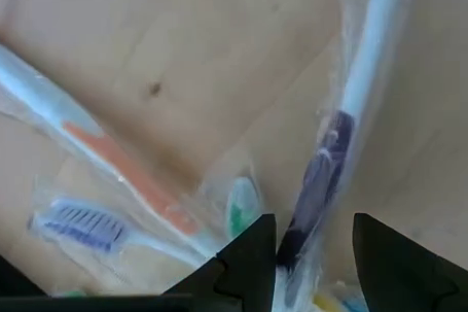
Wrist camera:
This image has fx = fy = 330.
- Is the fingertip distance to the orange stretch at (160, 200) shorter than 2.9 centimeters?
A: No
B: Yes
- A
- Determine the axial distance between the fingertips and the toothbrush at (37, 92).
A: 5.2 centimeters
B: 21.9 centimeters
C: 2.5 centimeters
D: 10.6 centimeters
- C
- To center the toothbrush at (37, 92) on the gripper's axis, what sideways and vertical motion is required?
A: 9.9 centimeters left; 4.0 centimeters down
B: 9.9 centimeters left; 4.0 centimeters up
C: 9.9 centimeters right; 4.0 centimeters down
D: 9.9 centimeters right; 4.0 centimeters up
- B
